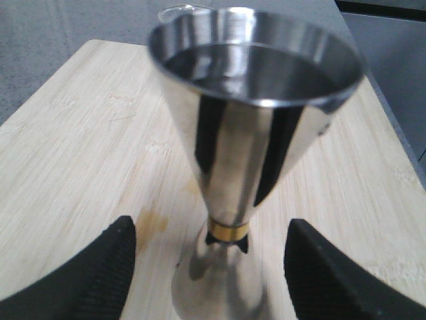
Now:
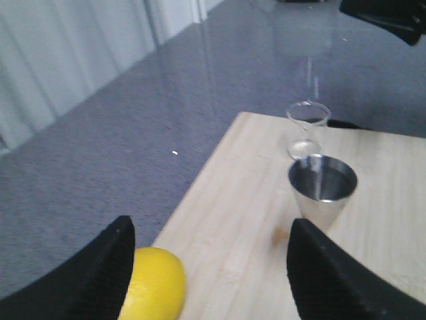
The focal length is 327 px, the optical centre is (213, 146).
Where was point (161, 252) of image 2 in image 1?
out of view
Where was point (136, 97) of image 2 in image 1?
out of view
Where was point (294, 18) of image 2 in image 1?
out of view
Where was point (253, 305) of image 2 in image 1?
out of view
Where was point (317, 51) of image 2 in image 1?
out of view
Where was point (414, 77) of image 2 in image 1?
[309, 13]
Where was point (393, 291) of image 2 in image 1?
on the gripper
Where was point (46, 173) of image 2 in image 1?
out of view
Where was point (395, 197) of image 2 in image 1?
[326, 141]
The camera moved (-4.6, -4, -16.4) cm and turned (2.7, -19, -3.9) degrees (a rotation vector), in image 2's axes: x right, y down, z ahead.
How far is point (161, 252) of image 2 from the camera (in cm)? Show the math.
In image 1: out of view, so can't triangulate
Depth by eye ≈ 26.8 cm
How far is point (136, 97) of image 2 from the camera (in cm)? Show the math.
In image 1: out of view, so can't triangulate
Depth by eye ≈ 63.7 cm
